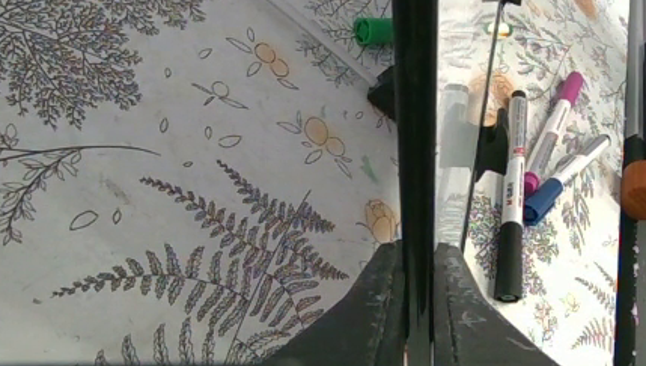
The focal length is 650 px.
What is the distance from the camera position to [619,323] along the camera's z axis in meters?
0.33

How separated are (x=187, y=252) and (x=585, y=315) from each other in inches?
8.37

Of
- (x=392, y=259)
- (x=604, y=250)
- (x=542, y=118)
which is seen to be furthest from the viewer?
(x=542, y=118)

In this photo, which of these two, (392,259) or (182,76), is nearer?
(392,259)

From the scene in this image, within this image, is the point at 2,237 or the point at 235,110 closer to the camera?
the point at 2,237

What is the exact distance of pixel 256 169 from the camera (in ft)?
0.76

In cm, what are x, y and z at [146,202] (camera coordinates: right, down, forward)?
(-5.1, 0.6, 20.2)

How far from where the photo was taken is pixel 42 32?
0.21 metres

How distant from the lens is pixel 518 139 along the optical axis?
33.8cm

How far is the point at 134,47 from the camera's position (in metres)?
0.23

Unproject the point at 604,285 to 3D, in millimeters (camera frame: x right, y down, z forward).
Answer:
(157, 57, 342)

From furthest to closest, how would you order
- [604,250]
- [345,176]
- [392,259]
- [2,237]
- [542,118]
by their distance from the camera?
[542,118] → [604,250] → [345,176] → [2,237] → [392,259]

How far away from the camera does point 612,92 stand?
1.567ft

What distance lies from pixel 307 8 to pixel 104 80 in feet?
0.35

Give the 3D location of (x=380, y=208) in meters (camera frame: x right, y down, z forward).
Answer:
(0.024, 0.010, 0.261)

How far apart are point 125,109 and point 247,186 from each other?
45mm

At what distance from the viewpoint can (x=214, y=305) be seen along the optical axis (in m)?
0.20

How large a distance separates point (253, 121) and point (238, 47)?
32 mm

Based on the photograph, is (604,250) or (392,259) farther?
(604,250)

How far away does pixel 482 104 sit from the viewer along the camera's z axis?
338 mm

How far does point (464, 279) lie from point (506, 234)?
18.9cm

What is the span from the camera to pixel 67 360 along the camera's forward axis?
170 millimetres

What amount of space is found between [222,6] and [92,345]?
139mm
